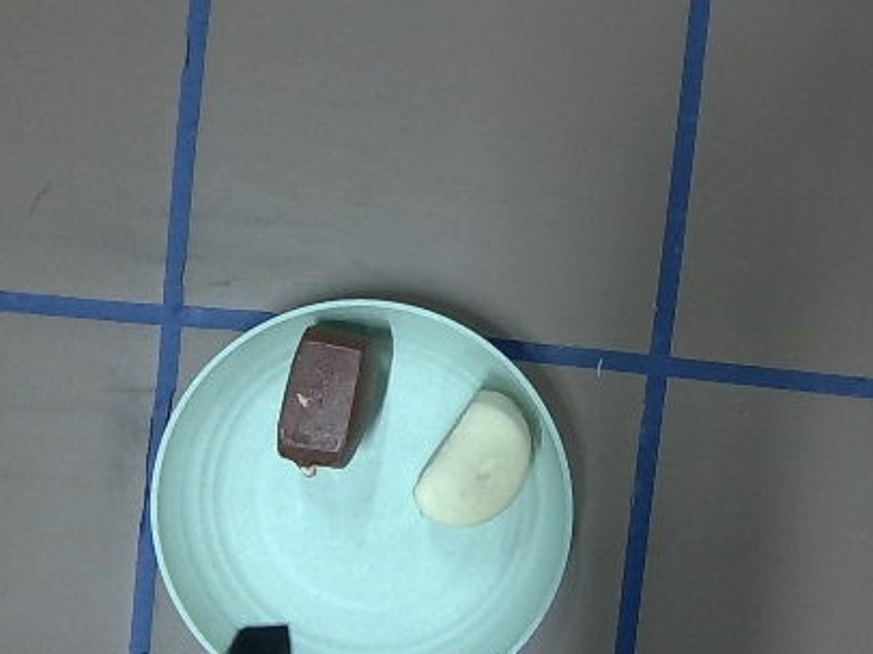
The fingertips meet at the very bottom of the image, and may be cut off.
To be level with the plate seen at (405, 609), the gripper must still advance 31.9 centimeters.
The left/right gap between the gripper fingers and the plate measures 6.6 centimeters to the left.
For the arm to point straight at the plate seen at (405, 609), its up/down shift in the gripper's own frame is 13.5 centimeters down.
